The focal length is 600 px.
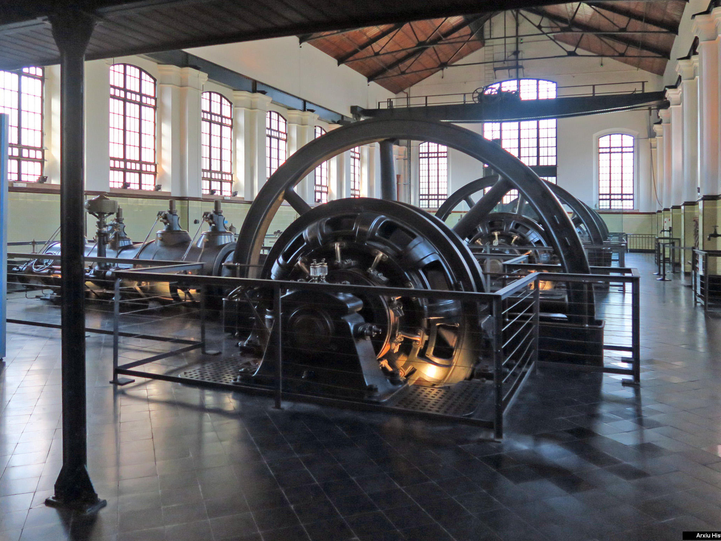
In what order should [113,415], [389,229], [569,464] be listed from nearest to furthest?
[569,464] → [113,415] → [389,229]

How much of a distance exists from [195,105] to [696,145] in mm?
12152

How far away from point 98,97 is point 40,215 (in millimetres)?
3061

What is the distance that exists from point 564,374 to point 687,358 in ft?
4.36

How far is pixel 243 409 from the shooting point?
3.41 m

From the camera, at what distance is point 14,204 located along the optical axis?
1127 cm

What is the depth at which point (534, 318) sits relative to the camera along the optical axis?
4.07 m

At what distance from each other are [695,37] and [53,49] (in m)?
13.7

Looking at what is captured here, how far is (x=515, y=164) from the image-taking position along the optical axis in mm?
4351

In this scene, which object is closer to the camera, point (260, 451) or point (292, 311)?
point (260, 451)

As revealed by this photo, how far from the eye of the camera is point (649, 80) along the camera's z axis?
23.1 metres

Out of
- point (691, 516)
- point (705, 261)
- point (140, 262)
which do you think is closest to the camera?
point (691, 516)

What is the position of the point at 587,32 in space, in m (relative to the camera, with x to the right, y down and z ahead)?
(6.06, -6.35, 15.89)

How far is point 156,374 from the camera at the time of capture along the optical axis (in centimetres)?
401

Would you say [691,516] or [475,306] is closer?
[691,516]

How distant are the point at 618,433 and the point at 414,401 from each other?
1.09 meters

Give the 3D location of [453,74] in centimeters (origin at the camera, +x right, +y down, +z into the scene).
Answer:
(406, -851, 2581)

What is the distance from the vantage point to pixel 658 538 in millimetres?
2004

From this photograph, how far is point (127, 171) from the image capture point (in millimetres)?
14372

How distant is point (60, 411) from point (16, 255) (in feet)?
11.0

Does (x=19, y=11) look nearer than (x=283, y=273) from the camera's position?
Yes

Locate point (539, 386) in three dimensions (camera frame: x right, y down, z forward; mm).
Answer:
(1152, 748, 3825)

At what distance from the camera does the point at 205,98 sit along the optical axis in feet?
54.4
